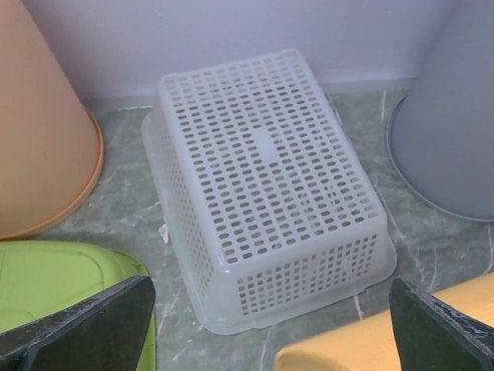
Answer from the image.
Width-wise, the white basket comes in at 0.252 m.
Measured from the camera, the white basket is 0.464 m away.
